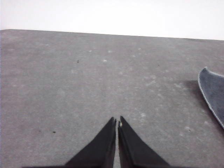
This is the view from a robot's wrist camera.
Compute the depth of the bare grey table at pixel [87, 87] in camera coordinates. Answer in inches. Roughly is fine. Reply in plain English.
The z-distance from the camera to the bare grey table at pixel [87, 87] is 14 inches.
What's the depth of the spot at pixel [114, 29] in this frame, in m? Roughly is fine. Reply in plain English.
The camera sees the spot at pixel [114, 29] at a depth of 0.69 meters.
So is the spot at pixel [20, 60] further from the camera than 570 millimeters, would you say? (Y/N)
N
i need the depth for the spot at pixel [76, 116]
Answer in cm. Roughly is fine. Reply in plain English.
The spot at pixel [76, 116] appears at a camera distance of 28 centimeters.
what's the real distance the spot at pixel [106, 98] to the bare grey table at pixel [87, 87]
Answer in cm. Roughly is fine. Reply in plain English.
Measured in 3D, the distance from the spot at pixel [106, 98] to the bare grey table at pixel [87, 87] is 6 centimeters.
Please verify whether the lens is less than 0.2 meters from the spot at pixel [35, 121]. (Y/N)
N
